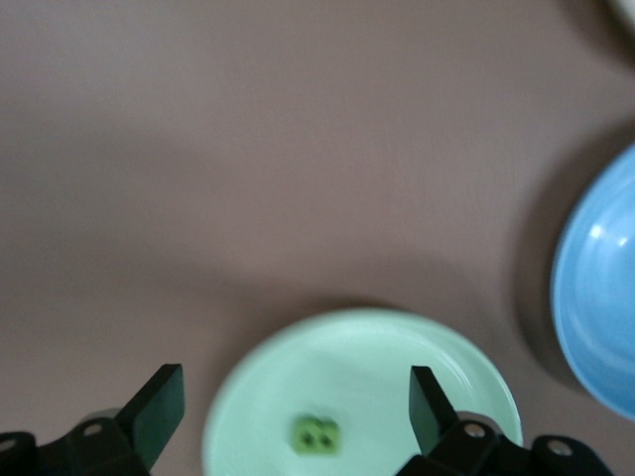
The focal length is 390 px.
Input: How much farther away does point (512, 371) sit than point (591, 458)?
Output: Something like 16.9 centimeters.
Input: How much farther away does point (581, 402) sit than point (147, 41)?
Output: Something like 5.1 centimeters.
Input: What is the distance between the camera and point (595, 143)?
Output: It's roughly 23.5 centimeters from the lens.
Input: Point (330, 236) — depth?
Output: The depth is 24.0 centimeters.
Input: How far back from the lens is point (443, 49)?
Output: Depth: 22.2 centimeters.
